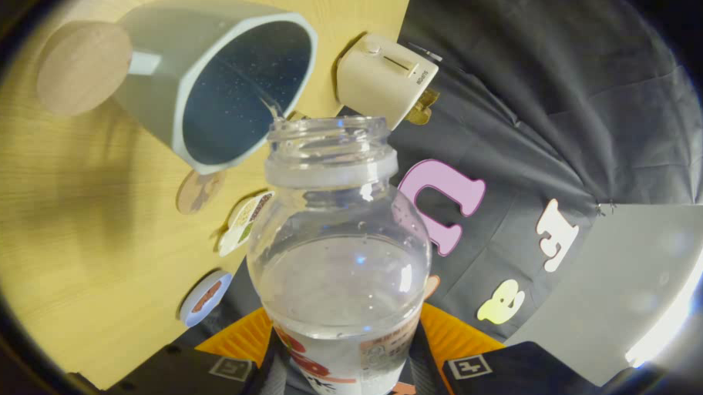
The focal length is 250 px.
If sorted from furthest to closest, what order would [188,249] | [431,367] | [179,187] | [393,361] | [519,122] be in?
1. [519,122]
2. [188,249]
3. [179,187]
4. [393,361]
5. [431,367]

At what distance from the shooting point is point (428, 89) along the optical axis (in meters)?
0.461

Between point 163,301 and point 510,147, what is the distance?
1.198m

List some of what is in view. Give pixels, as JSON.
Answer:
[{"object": "grey-green cup", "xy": [217, 78]}, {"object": "clear plastic bottle", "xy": [339, 259]}, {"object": "pale wooden table", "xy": [86, 236]}, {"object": "round wooden coaster", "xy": [84, 67]}]

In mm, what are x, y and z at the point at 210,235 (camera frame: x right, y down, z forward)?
(-225, 68, 354)

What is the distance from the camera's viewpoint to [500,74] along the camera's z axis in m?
0.706

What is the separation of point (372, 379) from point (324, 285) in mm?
76

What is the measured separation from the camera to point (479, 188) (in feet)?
2.820

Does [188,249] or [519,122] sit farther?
[519,122]

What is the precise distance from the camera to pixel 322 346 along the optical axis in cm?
7.8

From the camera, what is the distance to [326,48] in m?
0.326

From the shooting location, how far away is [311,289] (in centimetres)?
7.5

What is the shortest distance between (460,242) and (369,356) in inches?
34.29

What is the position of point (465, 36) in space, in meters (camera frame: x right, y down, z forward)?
(0.395, -0.646, 0.637)

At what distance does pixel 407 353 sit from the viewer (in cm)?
10.1

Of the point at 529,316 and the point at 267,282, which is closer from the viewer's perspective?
the point at 267,282

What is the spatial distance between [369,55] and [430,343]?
0.448 m

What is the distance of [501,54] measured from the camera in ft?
2.040
